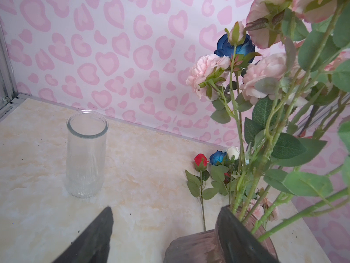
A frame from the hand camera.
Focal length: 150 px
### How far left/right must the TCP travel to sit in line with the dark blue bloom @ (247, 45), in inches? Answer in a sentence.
The left/right gap between the gripper fingers and the dark blue bloom @ (247, 45) measures 5.6 in right.

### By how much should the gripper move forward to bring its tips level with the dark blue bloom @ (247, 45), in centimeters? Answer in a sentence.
The forward distance from the fingertips along the gripper's axis to the dark blue bloom @ (247, 45) is 21.8 cm.

